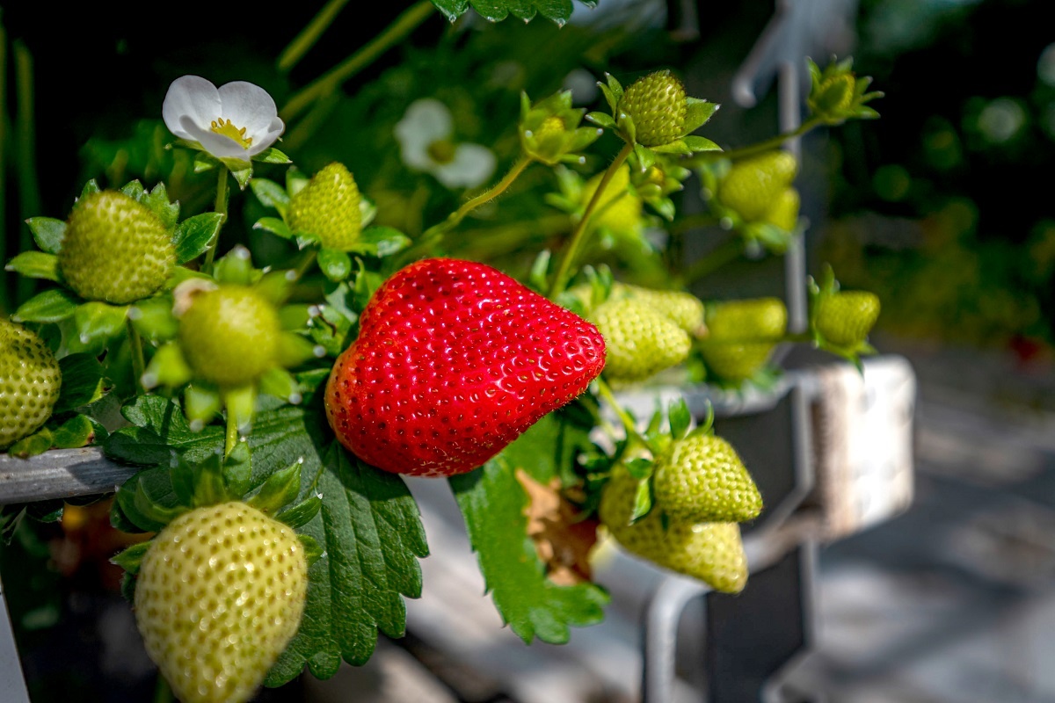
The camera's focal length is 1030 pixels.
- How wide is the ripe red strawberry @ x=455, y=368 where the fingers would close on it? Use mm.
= 34
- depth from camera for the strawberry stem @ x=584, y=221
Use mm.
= 182
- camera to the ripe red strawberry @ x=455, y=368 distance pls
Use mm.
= 166
